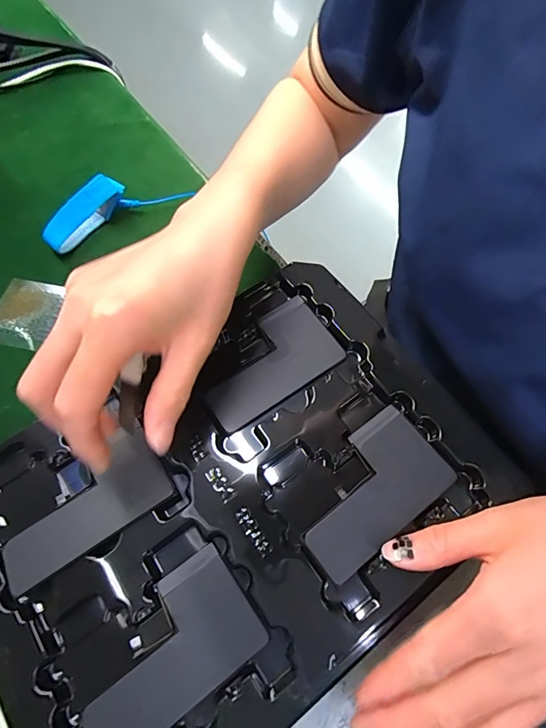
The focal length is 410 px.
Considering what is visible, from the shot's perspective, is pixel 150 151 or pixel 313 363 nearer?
pixel 313 363

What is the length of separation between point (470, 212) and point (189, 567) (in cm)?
23.8

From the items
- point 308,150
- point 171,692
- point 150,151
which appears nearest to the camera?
point 171,692

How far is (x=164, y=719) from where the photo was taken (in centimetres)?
20.3

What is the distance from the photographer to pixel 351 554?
0.232m

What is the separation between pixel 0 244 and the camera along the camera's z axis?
369 millimetres

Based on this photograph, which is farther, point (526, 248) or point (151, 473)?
point (151, 473)

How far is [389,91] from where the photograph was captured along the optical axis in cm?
29.0

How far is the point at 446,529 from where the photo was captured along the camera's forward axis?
21.6cm

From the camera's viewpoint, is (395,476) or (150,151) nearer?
(395,476)

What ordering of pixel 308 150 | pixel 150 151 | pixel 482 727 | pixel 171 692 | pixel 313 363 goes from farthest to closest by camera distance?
1. pixel 150 151
2. pixel 308 150
3. pixel 313 363
4. pixel 171 692
5. pixel 482 727

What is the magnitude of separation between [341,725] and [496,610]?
12.4cm

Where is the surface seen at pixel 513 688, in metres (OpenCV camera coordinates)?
(0.104, 0.140, 0.179)

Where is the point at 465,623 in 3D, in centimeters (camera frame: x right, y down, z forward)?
(8.5, 11.5, 18.4)

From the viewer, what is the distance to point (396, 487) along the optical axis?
24.6 cm

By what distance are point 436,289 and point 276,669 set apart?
226 millimetres

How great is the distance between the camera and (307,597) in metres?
0.220

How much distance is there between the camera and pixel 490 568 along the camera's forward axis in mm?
190

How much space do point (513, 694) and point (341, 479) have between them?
0.120 m

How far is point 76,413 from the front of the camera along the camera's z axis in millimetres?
189

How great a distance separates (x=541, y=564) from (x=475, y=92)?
0.216m

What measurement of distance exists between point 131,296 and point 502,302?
0.593 ft

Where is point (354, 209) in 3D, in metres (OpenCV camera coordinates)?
(0.105, -0.199, 0.532)
